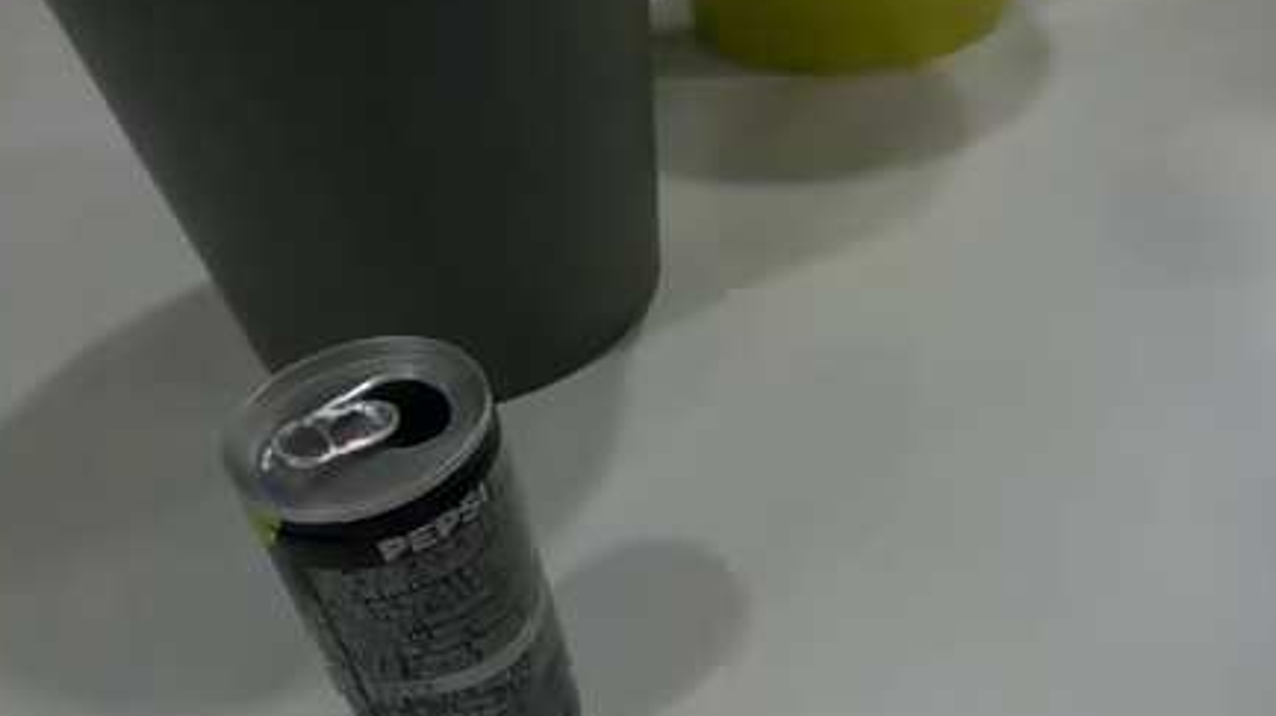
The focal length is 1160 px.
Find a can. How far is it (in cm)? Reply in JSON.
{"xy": [405, 573], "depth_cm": 22.0}
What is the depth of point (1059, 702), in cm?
28.0
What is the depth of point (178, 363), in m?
0.421
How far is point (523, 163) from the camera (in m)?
0.332
